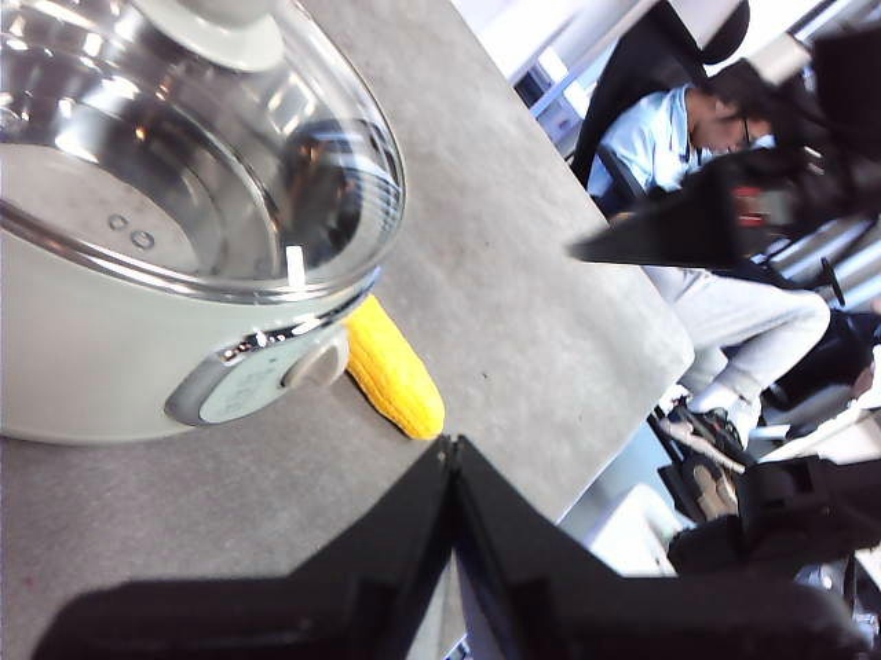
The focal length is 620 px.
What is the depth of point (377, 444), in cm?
40.9
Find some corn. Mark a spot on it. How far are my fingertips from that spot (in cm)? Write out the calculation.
Where the fingertips would meet: at (450, 456), depth ~ 13.3 cm
Corn: at (387, 367), depth ~ 41.5 cm
Forward = object depth - fingertip depth = 41.5 - 13.3 = 28.2 cm
Right of the fingertips ~ -4.2 cm
Down from the fingertips ~ -0.2 cm
Straight-line distance = sqrt(forward**2 + right**2 + down**2) = sqrt(28.2**2 + (-4.2)**2 + (-0.2)**2) = 28.5 cm
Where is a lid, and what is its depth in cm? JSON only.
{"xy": [190, 165], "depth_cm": 37.4}
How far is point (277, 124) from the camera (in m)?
0.36
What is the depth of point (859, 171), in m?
0.30
